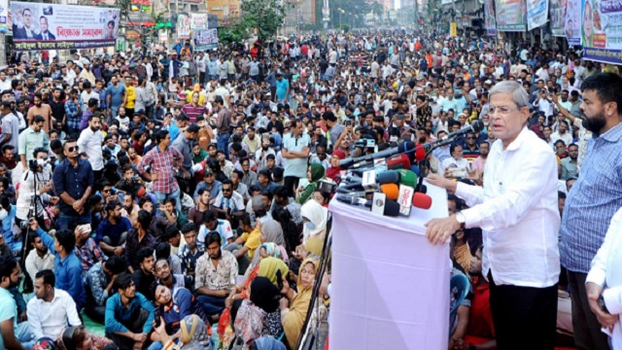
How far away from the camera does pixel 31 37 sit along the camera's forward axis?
52.9ft

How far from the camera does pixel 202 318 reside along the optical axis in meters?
6.09

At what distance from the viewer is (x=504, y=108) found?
298 centimetres

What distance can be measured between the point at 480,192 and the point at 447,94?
12.1 meters

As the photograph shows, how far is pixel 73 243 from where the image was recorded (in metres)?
6.96

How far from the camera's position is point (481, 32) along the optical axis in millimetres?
42250

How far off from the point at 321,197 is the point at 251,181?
3.52m

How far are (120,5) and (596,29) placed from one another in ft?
79.6

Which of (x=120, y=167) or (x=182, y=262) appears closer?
(x=182, y=262)

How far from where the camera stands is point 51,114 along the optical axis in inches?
499

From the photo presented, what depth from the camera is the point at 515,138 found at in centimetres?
299

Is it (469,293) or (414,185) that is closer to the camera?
(414,185)

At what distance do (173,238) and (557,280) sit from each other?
521 cm

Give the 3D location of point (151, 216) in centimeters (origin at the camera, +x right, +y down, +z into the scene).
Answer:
(-176, 45, 791)

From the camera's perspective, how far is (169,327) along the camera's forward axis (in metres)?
5.90

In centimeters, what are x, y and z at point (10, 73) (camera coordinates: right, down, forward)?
(-730, -247, 1744)

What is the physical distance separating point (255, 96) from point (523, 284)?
14595 millimetres

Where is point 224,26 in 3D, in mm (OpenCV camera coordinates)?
(-3996, -6809, 33000)

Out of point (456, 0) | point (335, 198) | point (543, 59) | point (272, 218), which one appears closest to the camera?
point (335, 198)

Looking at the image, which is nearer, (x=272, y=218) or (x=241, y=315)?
(x=241, y=315)

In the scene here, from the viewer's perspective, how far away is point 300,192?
8719 mm

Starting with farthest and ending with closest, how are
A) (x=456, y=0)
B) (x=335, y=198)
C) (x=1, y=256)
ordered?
(x=456, y=0) → (x=1, y=256) → (x=335, y=198)

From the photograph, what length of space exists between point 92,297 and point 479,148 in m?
5.28
